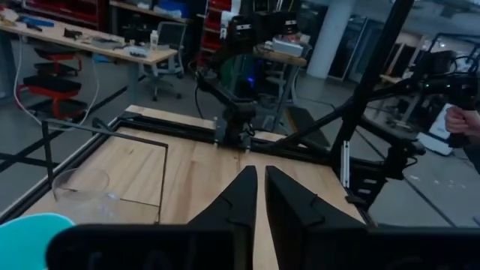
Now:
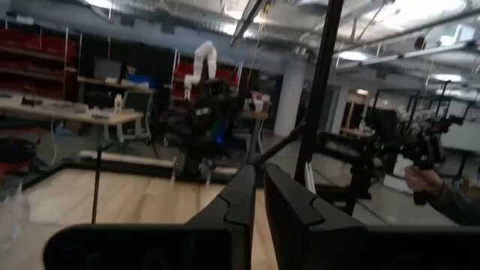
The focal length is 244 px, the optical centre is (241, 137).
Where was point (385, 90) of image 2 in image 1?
[448, 34]
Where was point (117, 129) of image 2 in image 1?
[152, 66]
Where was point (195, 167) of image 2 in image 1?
[235, 134]
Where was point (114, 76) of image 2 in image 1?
[146, 2]
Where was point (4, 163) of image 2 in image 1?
[55, 91]
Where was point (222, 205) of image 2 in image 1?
on the gripper
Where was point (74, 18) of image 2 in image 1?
out of view
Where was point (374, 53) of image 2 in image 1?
out of view
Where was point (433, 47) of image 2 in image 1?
out of view
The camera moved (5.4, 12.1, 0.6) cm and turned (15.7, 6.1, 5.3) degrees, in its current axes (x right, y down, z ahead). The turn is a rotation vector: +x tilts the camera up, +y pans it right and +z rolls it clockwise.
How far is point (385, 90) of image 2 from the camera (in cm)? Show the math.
In image 1: (448, 34)
Lens distortion: small
Without the rotation = (448, 34) rotated by (-15.7, -6.1, -5.3) degrees = (388, 96)
Parallax in y = 96 - 90 = 6 px, too small to triangulate
Depth ~ 458.1 cm
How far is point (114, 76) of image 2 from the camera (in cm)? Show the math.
In image 1: (146, 2)
Lens distortion: small
Without the rotation = (146, 2) rotated by (-15.7, -6.1, -5.3) degrees = (117, 85)
Parallax in y = 85 - 76 = 9 px, too small to triangulate
Depth ~ 402.9 cm
